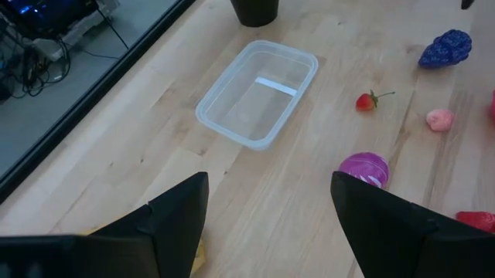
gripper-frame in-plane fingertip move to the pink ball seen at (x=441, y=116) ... Right: 0.235 m / down: 0.023 m
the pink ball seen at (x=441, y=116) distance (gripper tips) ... 0.319 m
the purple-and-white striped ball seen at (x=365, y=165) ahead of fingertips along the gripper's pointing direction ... 0.159 m
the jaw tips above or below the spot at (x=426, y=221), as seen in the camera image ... Above
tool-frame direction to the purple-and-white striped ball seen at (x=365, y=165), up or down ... Down
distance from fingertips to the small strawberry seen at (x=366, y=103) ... 0.301 m
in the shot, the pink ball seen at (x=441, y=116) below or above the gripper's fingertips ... Above
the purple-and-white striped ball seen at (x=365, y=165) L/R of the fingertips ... Right
